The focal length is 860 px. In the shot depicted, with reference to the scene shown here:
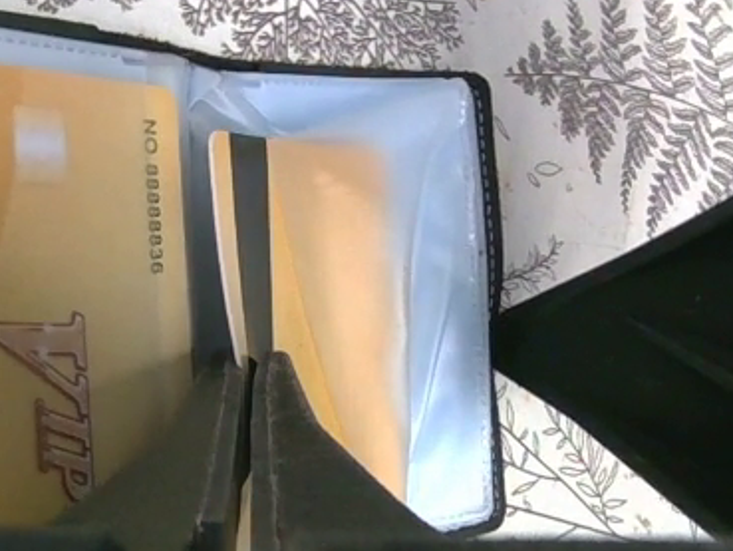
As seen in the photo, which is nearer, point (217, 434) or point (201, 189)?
point (217, 434)

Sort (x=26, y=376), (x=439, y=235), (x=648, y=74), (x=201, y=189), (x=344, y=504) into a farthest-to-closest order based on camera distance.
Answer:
(x=648, y=74), (x=439, y=235), (x=201, y=189), (x=26, y=376), (x=344, y=504)

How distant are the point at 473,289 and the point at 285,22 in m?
0.070

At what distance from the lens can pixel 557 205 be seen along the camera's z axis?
0.221m

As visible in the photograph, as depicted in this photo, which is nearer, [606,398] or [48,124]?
[48,124]

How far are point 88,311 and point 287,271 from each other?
0.040 m

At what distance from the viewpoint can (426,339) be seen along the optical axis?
0.180 m

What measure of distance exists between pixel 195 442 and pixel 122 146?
0.053 meters

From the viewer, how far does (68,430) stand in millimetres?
123

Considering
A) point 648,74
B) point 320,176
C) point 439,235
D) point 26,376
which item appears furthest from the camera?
point 648,74

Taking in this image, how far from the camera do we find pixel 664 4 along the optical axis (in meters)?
0.250

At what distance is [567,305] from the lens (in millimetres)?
182

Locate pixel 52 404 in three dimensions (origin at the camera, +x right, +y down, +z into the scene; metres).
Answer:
(-0.046, 0.019, 0.122)

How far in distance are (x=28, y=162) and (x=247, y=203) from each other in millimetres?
40

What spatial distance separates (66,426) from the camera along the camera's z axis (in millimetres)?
123

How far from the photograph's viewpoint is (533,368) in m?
0.191

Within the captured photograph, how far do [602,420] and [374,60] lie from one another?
8.8cm

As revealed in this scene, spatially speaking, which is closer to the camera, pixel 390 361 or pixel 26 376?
pixel 26 376

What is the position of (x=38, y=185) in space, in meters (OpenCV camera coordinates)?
(-0.048, -0.013, 0.120)

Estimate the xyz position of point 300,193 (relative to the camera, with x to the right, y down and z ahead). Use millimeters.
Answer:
(-13, -15, 157)

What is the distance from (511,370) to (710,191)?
10.3 centimetres

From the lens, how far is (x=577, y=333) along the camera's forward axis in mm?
181

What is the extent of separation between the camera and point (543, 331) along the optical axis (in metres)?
0.187
